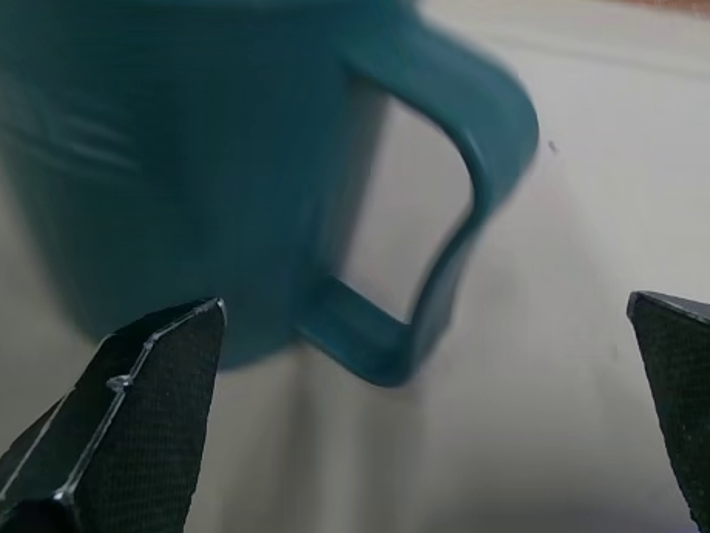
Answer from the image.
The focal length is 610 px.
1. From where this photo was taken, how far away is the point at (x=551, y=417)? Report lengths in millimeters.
142 mm.
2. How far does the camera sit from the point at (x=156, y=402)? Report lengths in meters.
0.074 m.
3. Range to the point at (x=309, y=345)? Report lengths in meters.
0.144 m.
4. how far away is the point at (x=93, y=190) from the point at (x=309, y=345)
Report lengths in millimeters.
66 mm.
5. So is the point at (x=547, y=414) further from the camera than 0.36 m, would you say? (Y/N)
N.
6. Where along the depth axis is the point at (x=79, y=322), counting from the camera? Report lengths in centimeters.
12.9 cm.
